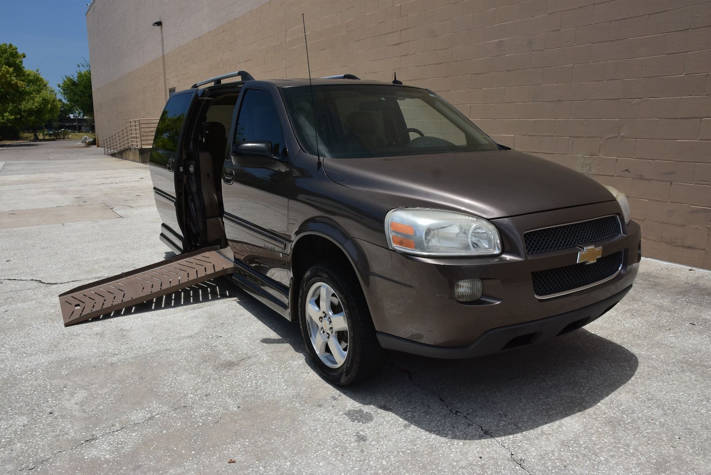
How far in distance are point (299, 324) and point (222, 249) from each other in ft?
5.01

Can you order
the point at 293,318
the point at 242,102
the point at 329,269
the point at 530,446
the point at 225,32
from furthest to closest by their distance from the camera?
1. the point at 225,32
2. the point at 242,102
3. the point at 293,318
4. the point at 329,269
5. the point at 530,446

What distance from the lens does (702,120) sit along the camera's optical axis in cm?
537

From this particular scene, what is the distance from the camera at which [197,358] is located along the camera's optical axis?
3857 mm

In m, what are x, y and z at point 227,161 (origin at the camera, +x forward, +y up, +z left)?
(4.59, 0.63, 1.05)

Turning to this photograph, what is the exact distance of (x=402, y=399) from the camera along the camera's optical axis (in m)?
3.22

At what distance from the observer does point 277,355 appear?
388 centimetres

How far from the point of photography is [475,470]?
257 centimetres

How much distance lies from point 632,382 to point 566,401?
0.54 m

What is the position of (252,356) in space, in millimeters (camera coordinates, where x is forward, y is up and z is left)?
(3871, -824, 717)

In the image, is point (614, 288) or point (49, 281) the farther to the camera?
point (49, 281)

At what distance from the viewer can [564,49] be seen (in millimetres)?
6480

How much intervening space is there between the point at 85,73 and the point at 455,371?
79.7 metres

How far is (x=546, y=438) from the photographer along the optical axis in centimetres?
280

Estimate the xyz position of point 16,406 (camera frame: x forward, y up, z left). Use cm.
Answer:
(324, -98, 197)

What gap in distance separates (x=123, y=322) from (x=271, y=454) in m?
2.41

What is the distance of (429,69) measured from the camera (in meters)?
8.44

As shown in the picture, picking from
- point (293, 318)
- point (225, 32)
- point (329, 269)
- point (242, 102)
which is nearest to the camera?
point (329, 269)

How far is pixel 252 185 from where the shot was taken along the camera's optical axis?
4.16m

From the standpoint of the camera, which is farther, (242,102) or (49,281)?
(49,281)

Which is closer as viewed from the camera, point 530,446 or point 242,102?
point 530,446

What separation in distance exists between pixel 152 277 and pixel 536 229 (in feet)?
11.5

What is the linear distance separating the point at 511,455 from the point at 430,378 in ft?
2.83
